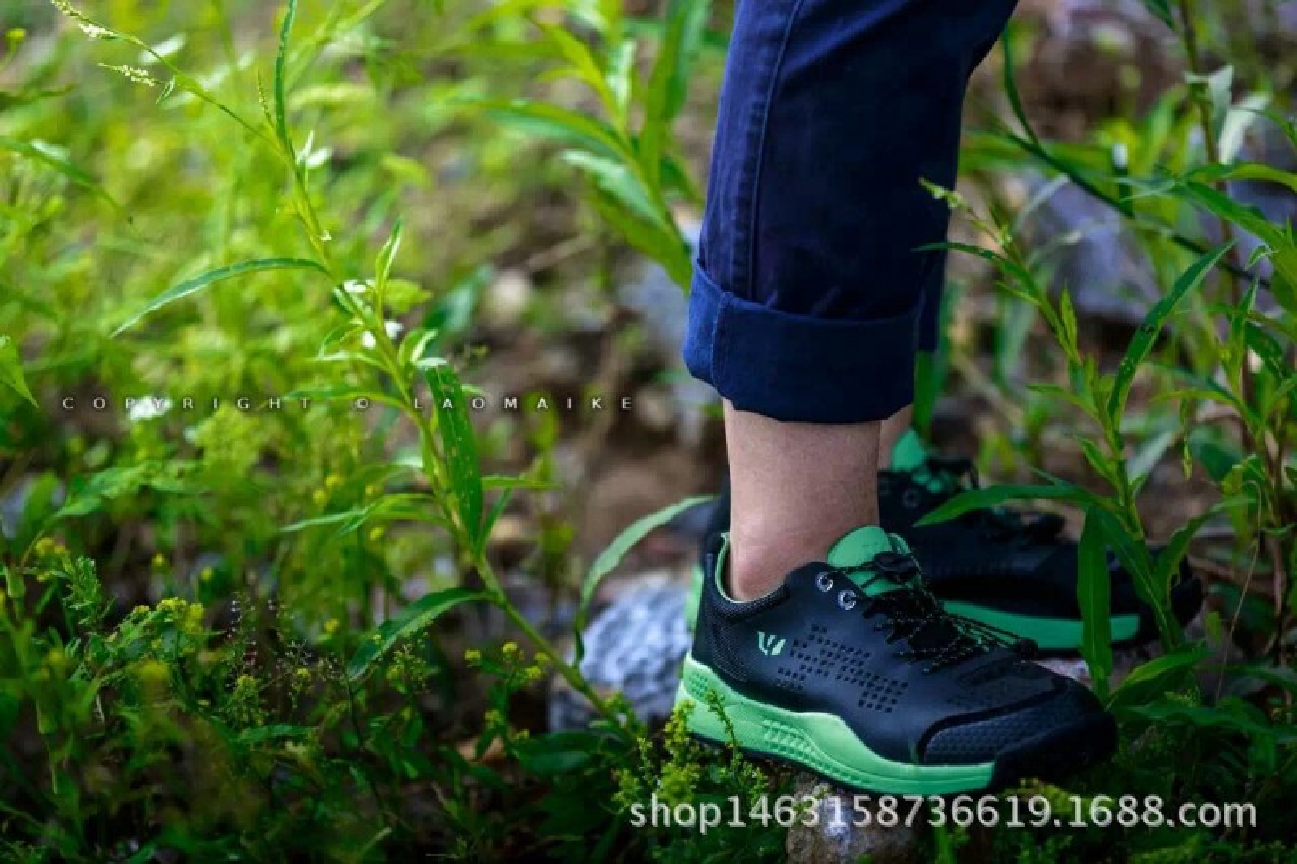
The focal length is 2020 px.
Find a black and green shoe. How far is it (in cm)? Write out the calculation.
Position in the image: (996, 558)
Opposite edges: (728, 490), (1185, 621)
Apparent size = √((1185 - 728)² + (621 - 490)²) = 475 px
Physical size ≈ 29.2 cm
Depth = focal length × physical size / apparent size = 2020 × 29.2 / 475 = 124.2 cm
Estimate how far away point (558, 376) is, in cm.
180.4
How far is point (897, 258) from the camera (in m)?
1.073
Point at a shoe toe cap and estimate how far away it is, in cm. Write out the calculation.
Position in the image: (1020, 728)
Opposite edges: (923, 751), (1103, 710)
Apparent size = √((1103 - 923)² + (751 - 710)²) = 185 px
Physical size ≈ 9.4 cm
Depth = focal length × physical size / apparent size = 2020 × 9.4 / 185 = 102.6 cm
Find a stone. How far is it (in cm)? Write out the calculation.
Position in the image: (631, 654)
Opposite edges: (577, 728), (681, 584)
Apparent size = √((681 - 577)² + (728 - 584)²) = 178 px
Physical size ≈ 11.8 cm
Depth = focal length × physical size / apparent size = 2020 × 11.8 / 178 = 133.9 cm
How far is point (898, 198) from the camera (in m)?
1.066
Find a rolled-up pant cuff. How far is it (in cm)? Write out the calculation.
Position in the image: (800, 359)
Opposite edges: (684, 336), (913, 381)
Apparent size = √((913 - 684)² + (381 - 336)²) = 233 px
Physical size ≈ 12.4 cm
Depth = focal length × physical size / apparent size = 2020 × 12.4 / 233 = 107.5 cm
